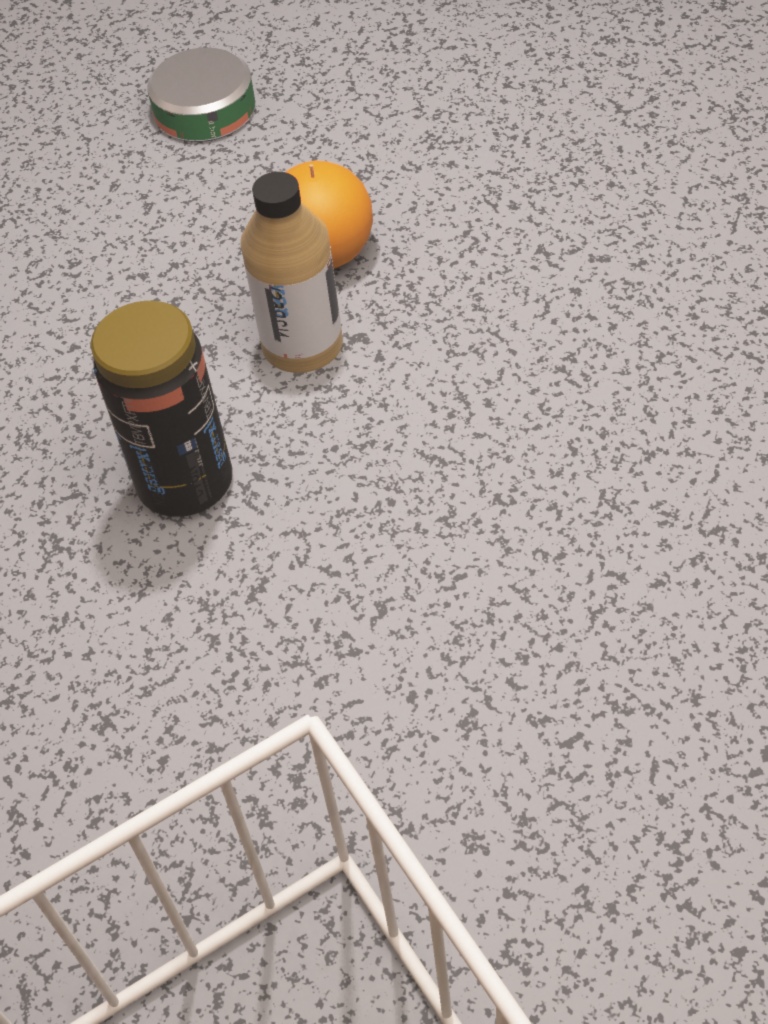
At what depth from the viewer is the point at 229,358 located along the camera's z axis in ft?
3.341

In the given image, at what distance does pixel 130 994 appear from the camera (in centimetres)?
74.3

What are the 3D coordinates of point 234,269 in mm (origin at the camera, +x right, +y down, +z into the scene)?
(-112, -182, 1072)

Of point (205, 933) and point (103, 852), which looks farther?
point (205, 933)

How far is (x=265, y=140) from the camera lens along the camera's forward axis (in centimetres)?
115.9

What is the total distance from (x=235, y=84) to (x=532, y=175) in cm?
25.2

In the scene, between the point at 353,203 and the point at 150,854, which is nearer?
the point at 150,854

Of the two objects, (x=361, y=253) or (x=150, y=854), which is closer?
(x=150, y=854)

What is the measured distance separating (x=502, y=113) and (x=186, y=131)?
0.256 metres

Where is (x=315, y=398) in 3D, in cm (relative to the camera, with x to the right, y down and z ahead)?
(-4.8, -7.9, 99.0)

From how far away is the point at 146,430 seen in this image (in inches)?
33.83

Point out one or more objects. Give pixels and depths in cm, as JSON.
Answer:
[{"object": "jar", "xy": [162, 407], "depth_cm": 84.4}, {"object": "bottle", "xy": [291, 277], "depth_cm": 93.1}]

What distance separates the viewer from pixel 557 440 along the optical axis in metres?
0.952

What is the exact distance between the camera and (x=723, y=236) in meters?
1.055

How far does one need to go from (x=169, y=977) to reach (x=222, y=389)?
1.364ft

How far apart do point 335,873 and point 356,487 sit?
26.9 cm

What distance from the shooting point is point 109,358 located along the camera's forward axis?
83.0cm

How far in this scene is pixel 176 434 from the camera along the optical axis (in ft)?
2.842
